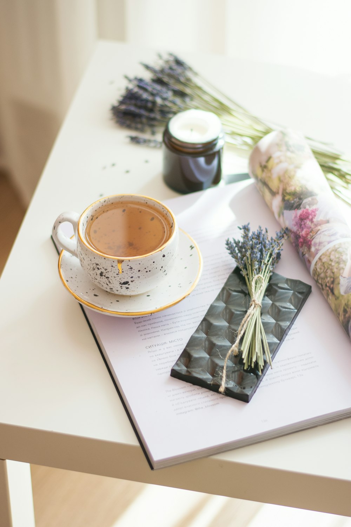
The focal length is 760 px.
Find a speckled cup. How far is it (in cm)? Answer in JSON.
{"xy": [119, 265], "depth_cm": 63.6}
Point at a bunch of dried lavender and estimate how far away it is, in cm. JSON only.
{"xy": [257, 282], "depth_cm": 68.9}
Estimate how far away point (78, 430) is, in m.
0.611
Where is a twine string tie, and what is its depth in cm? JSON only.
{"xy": [243, 325], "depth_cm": 65.6}
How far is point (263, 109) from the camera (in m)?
0.941
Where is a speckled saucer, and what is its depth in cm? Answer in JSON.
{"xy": [136, 302], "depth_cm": 66.9}
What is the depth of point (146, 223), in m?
0.681
